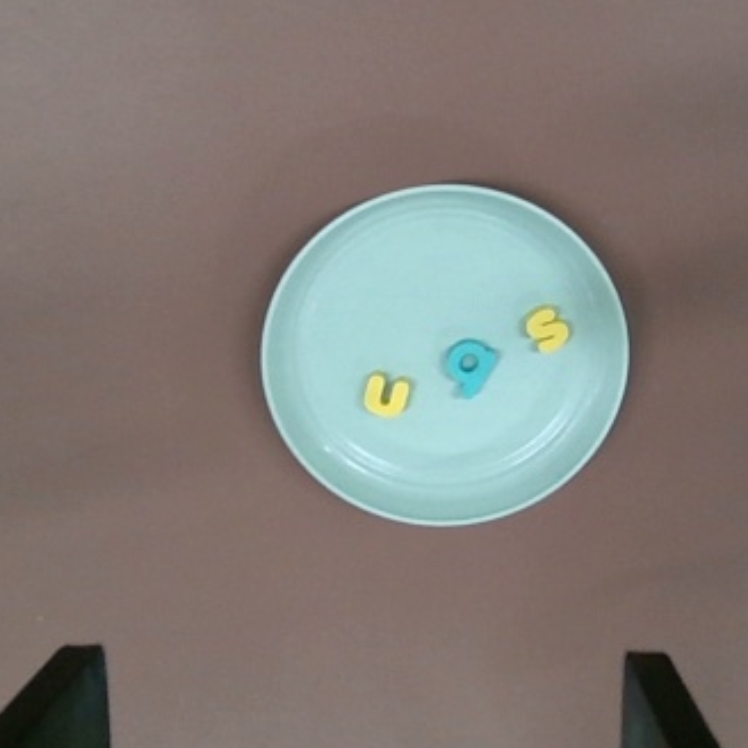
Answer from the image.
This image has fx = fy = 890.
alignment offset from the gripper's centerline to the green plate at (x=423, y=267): right by 0.9 centimeters, then up by 6.7 centimeters
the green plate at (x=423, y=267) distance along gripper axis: 32.5 centimeters
